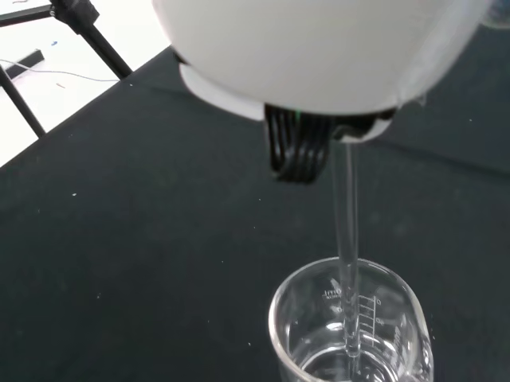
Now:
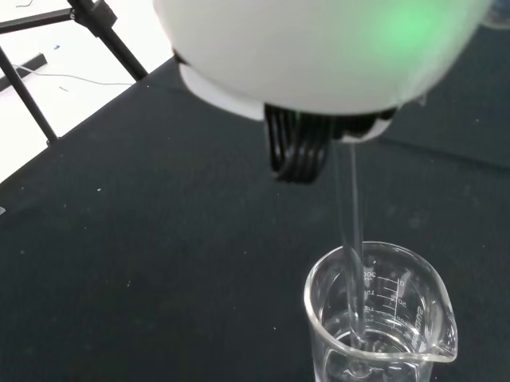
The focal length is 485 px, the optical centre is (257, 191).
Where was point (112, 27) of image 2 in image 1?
[94, 24]
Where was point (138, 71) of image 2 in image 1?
[121, 69]
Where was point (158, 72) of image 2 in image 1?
[142, 70]
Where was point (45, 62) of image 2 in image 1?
[42, 58]
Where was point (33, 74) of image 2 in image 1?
[29, 71]
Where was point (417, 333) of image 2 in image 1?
[395, 354]
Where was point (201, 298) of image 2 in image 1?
[175, 310]
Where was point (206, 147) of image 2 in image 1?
[188, 149]
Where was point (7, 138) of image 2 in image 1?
[3, 135]
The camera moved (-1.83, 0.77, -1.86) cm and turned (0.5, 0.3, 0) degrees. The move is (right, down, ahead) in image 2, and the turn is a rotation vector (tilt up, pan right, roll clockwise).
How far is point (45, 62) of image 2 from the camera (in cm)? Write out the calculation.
Match in image 1: (42, 58)
Lens distortion: small
Corrected for the turn = (42, 58) rotated by (-0.5, -0.3, 0) degrees = (39, 62)
Shift in x = 39 - 45 = -6 px, too small to triangulate
Depth by eye ≈ 240.1 cm
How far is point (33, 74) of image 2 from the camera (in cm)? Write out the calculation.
Match in image 1: (29, 71)
Lens distortion: small
Corrected for the turn = (29, 71) rotated by (-0.5, -0.3, 0) degrees = (26, 75)
Shift in x = 26 - 33 = -7 px, too small to triangulate
Depth by eye ≈ 231.3 cm
